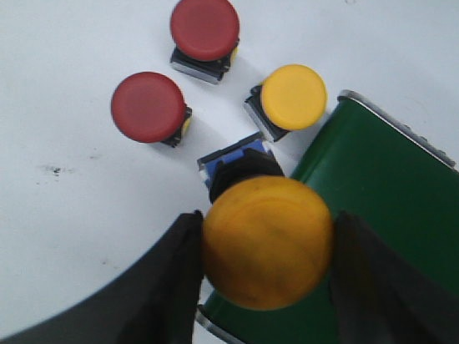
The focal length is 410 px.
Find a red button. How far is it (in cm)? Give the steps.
Pixel: (204, 21)
Opposite edges: (170, 26), (239, 26)
Span in pixels = 239 - 170 = 69 px
Physical span ≈ 3.7 cm
Distance = focal length * physical span / span in pixels = 410 * 3.7 / 69 = 22.0 cm
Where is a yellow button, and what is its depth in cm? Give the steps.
Pixel: (268, 231)
Opposite edges: (267, 176), (267, 309)
Span in pixels = 309 - 176 = 133 px
Physical span ≈ 3.7 cm
Distance = focal length * physical span / span in pixels = 410 * 3.7 / 133 = 11.4 cm
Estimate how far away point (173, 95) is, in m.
0.223
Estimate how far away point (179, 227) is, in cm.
10.1
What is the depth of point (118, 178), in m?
0.289
